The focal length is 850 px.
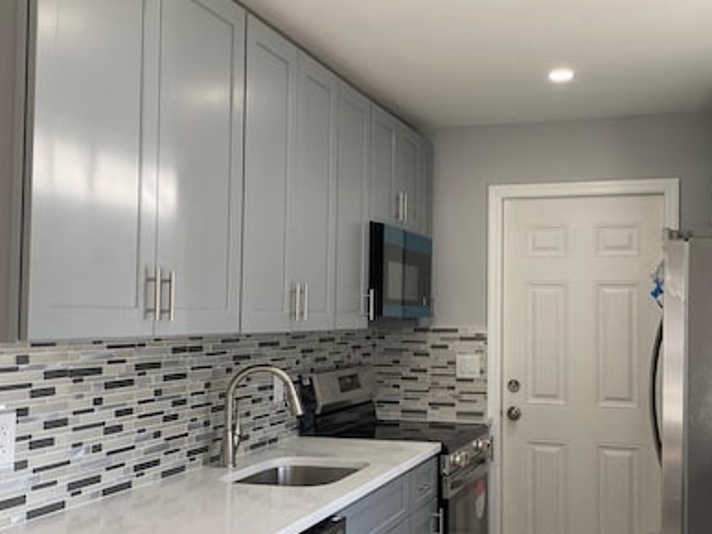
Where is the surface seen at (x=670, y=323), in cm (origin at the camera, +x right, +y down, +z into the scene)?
(122, 22, 321)

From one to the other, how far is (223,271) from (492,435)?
2234 millimetres

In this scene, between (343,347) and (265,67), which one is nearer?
(265,67)

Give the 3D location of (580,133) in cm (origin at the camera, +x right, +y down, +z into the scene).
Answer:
(112, -67, 421)

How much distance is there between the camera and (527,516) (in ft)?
13.9

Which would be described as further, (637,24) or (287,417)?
(287,417)

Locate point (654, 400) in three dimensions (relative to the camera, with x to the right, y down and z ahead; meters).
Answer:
(1.42, 0.64, 3.94)

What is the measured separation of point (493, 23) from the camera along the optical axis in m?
2.82

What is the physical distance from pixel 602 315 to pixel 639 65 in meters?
1.37

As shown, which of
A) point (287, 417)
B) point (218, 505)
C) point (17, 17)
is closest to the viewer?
point (17, 17)

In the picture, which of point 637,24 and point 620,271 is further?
point 620,271

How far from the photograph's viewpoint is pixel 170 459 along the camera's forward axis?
2.70 m

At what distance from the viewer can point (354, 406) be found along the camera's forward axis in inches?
158

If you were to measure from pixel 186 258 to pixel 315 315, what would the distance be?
87cm

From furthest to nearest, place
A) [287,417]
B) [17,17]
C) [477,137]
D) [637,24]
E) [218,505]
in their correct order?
[477,137] > [287,417] > [637,24] > [218,505] > [17,17]

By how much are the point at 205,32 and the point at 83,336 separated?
3.08 feet

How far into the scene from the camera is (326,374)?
3.79 meters

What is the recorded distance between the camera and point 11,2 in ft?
5.83

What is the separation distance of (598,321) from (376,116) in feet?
4.98

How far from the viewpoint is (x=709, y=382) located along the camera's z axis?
3148 millimetres

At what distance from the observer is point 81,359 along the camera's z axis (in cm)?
232

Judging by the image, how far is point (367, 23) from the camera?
9.37 feet

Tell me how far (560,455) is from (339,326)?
1.59 meters
